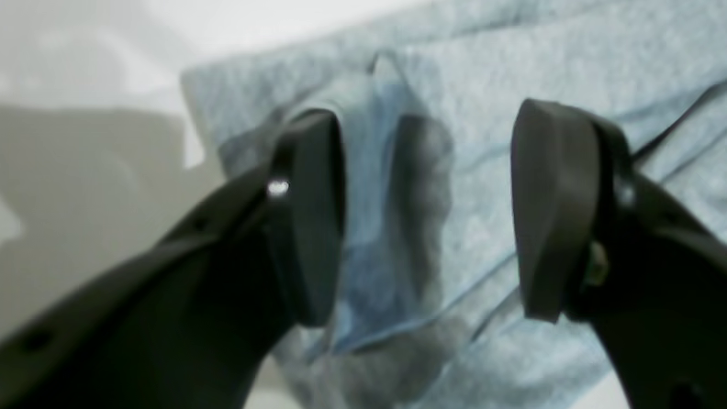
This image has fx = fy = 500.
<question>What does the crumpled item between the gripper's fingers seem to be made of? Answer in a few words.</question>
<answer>Soft woven fabric</answer>
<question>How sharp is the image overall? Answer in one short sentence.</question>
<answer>The image is rather soft and blurry.</answer>
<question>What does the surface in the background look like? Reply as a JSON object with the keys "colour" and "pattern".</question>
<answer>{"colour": "white or light grey", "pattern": "plain"}</answer>
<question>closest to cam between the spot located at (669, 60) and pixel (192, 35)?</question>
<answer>pixel (192, 35)</answer>
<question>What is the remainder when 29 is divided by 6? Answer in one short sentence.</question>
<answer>The remainder is 5.</answer>
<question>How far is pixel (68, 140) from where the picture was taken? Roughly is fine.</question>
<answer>approximately 15 centimeters</answer>
